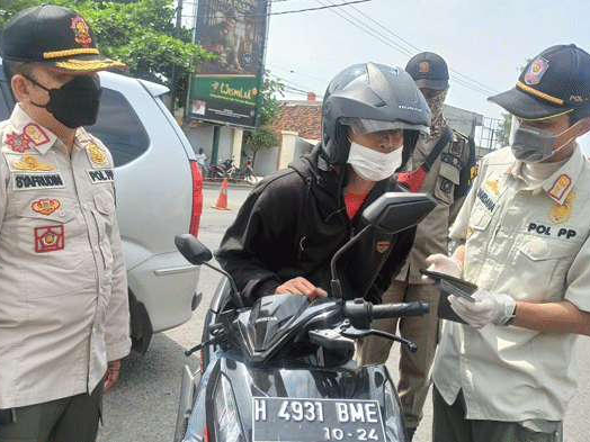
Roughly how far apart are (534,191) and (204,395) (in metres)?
1.21

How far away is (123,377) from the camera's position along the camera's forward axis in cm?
370

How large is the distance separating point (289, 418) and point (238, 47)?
26.7 metres

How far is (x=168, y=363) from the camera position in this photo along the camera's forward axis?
3.97 metres

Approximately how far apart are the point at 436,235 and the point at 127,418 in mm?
1979

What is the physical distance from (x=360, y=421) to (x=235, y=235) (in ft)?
2.69

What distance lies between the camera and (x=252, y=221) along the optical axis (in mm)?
1892

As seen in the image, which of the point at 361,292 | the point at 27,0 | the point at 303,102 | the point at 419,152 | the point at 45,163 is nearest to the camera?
the point at 45,163

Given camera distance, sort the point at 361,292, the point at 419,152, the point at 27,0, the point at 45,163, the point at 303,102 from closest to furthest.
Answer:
the point at 45,163
the point at 361,292
the point at 419,152
the point at 27,0
the point at 303,102

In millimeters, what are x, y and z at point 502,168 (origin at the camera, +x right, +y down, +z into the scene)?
(741, -189, 2067)

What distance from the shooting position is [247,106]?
2658cm

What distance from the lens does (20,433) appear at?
164 cm

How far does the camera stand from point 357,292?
6.63 ft

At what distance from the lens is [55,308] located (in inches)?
64.9

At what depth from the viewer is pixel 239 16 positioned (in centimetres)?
2646

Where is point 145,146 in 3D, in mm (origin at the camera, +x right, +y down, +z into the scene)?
(-876, -436, 3366)

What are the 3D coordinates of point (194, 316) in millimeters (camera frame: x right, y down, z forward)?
(-909, 863, 5178)

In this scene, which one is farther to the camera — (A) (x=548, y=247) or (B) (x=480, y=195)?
(B) (x=480, y=195)

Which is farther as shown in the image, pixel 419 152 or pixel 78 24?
pixel 419 152

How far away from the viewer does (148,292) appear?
331 cm

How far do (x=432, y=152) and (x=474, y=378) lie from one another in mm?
1504

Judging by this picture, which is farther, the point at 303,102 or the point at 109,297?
the point at 303,102

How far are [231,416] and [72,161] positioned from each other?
3.09 feet
